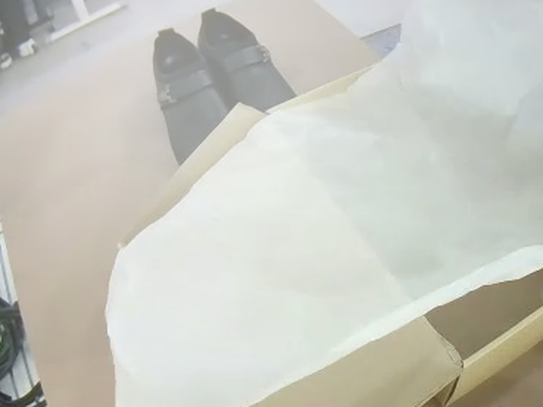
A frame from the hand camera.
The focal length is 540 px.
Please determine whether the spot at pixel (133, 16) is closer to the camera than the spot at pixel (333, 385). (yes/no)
no

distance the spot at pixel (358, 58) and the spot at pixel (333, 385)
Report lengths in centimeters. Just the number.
46.2

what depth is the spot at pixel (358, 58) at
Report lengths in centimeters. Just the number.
73.8

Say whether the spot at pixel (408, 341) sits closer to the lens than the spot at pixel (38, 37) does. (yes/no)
yes

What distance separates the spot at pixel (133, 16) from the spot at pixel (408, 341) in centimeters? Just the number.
241.2

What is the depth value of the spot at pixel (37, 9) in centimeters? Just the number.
247.9

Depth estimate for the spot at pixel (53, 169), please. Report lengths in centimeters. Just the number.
81.0

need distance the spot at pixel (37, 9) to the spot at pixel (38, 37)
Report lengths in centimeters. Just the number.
14.7

